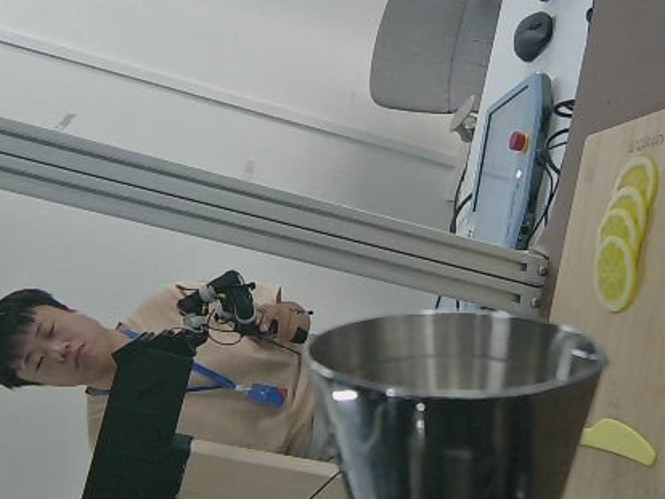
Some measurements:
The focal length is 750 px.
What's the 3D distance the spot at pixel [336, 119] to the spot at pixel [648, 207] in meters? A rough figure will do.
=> Roughly 2.2 m.
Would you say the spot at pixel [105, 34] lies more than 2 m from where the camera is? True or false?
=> True.
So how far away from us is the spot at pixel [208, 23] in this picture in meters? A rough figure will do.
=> Roughly 2.6 m.
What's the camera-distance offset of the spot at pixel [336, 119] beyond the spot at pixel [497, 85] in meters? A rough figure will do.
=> Roughly 1.5 m.
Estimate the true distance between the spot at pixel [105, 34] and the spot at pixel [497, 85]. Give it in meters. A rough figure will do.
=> Roughly 1.8 m.
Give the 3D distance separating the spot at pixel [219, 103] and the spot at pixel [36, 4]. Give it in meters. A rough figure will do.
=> Roughly 0.7 m.
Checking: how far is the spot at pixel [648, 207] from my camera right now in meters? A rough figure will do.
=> Roughly 0.5 m.
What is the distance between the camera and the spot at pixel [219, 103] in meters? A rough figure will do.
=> Roughly 2.6 m.
